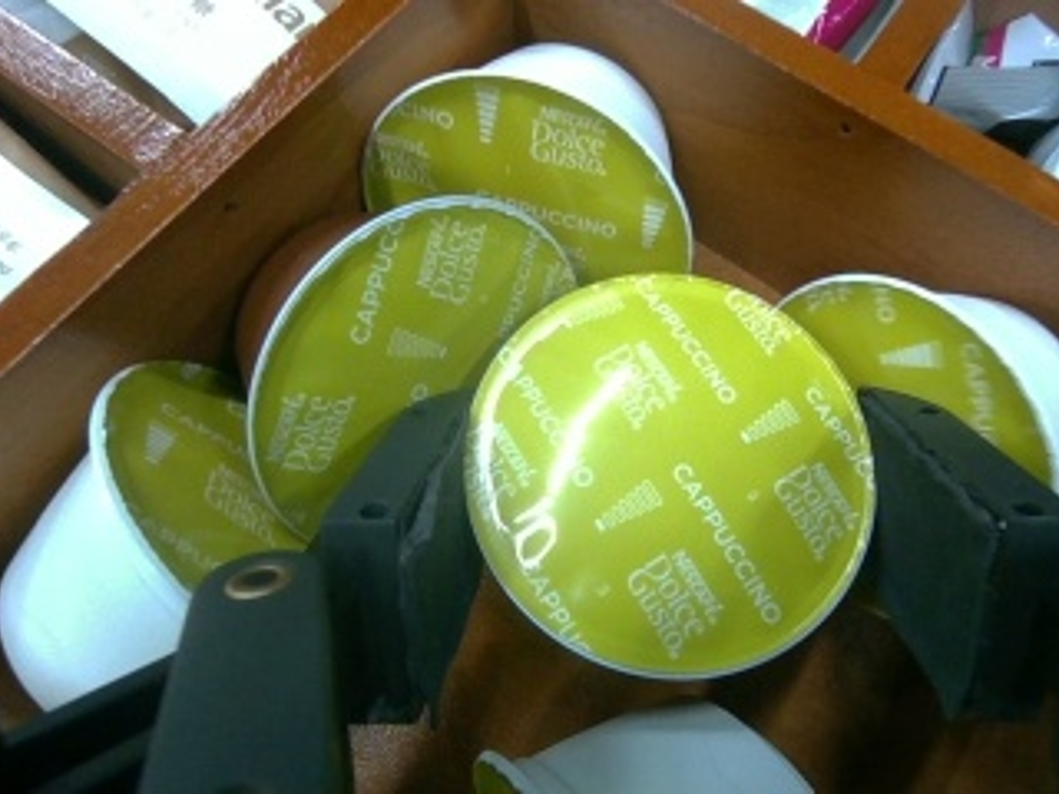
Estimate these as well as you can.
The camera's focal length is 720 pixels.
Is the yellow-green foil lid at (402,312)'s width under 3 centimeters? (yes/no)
yes
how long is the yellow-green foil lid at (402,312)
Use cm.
4.5
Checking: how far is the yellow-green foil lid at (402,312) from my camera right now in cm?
9.0
